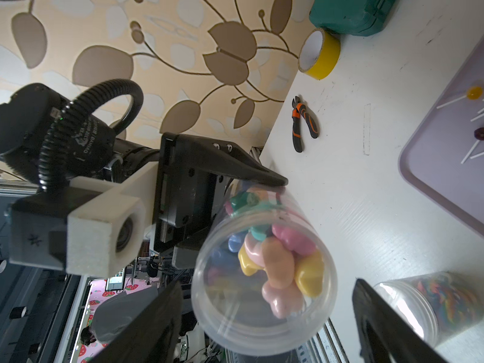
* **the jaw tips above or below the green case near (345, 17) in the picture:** below
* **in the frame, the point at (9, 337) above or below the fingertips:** below
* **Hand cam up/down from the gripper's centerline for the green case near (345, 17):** up
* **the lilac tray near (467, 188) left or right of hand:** right
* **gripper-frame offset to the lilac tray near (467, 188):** right by 23.6 cm, down by 2.7 cm and forward by 14.4 cm
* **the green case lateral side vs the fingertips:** right
